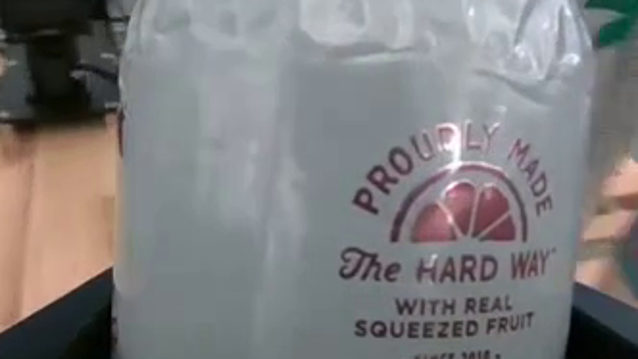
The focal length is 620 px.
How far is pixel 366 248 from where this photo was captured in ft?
0.22

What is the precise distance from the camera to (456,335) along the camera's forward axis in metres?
0.07

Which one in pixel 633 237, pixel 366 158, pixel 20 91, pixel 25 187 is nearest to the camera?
pixel 366 158

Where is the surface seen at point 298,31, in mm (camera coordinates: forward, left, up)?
(66, 2, 16)

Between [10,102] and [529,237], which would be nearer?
[529,237]

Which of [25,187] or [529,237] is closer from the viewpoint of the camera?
[529,237]

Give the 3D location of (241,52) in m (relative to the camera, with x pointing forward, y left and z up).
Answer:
(0.067, 0.009, 0.014)

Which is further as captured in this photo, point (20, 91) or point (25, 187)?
point (20, 91)

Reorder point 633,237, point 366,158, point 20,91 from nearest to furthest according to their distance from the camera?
point 366,158, point 633,237, point 20,91

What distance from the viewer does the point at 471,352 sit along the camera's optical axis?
7.0 cm

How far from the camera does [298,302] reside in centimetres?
6.6

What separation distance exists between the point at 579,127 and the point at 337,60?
0.03 m

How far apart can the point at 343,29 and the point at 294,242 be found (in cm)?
2.3

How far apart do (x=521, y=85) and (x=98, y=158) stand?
0.58m

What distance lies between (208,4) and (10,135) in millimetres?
619

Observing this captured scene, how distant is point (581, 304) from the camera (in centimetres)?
8.9

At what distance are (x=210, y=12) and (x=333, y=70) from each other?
17mm

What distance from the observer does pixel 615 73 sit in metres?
0.24

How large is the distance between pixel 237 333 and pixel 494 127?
36mm

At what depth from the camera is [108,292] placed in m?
0.09

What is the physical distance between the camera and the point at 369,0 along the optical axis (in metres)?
0.07

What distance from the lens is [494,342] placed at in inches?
2.81

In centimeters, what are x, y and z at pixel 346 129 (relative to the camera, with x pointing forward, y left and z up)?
(6.5, -0.3, 0.5)
